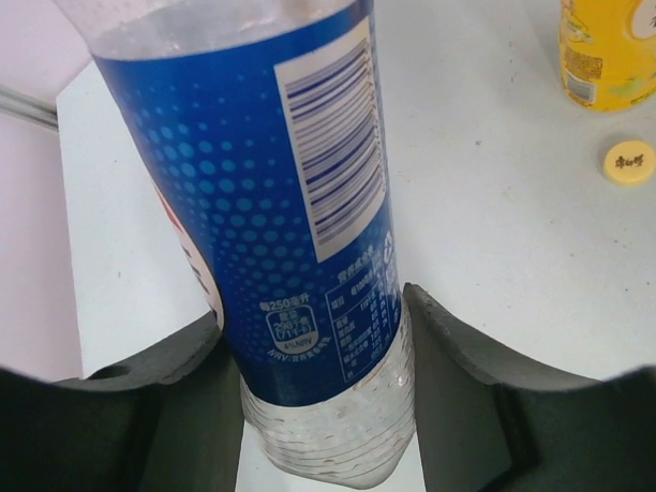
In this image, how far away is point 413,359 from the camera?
12.7 cm

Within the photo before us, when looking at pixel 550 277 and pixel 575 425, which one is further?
pixel 550 277

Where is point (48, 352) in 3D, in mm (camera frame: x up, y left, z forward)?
(-154, 405, 610)

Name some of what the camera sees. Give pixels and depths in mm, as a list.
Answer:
- blue label [301, 200]: 73 mm
- yellow cap [630, 162]: 283 mm

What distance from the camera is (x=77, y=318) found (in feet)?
2.00

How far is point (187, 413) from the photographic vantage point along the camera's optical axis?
8.0cm

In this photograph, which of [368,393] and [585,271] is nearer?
[368,393]

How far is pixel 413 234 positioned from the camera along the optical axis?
14.39 inches

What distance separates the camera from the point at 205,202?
0.07m

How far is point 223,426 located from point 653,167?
0.32 m

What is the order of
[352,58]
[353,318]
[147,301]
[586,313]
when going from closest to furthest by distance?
[352,58], [353,318], [586,313], [147,301]

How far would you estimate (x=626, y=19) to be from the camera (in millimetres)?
206

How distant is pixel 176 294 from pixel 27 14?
468mm

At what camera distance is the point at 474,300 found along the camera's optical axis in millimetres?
330

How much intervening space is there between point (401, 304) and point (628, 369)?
9.72 inches

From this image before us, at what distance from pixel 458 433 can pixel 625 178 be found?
0.28 meters

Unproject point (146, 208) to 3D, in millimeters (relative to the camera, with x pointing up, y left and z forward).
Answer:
(50, 243, 563)

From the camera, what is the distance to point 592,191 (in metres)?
0.30
